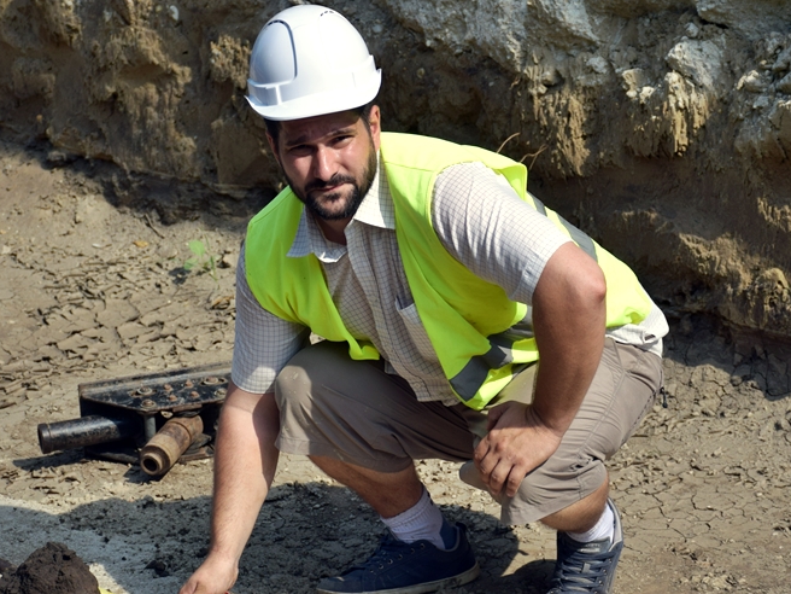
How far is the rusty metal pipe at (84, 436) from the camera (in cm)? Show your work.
Opposite edges: (38, 440), (141, 422)
Actual span ~ 39.3 cm
Span in the image = sqrt((141 - 38)**2 + (440 - 422)**2) = 105 px
Focal length ~ 1080 px
Depth = focal length * actual span / span in the image = 1080 * 39.3 / 105 = 404.2 cm
